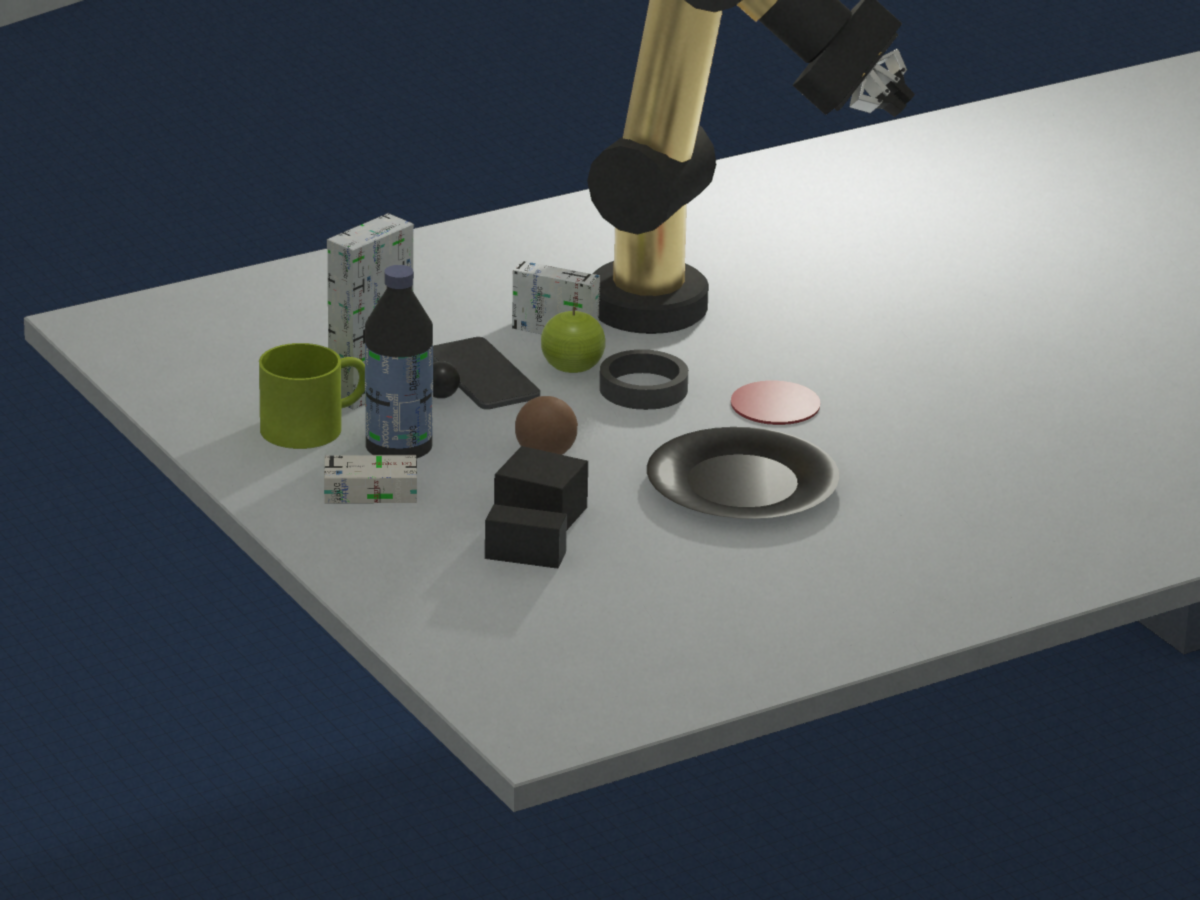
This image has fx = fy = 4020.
Prompt: From where this photo was taken, how far away is the ball at [546, 425]?
Response: 4.13 m

Prompt: From where this photo was taken, how far away is the surface at [1018, 846]?
Response: 5.25 m

Prompt: From where this photo was taken, how far away is the mug at [303, 394]?
Response: 4.15 m

Prompt: From where this photo was taken, how far away is the plate at [742, 472]?
Response: 4.15 m

Prompt: From where this photo was taken, how far away is the surface at [759, 435]?
Response: 4.20 m

Prompt: From where this photo was taken, how far away is the box at [370, 479]?
Response: 4.07 m

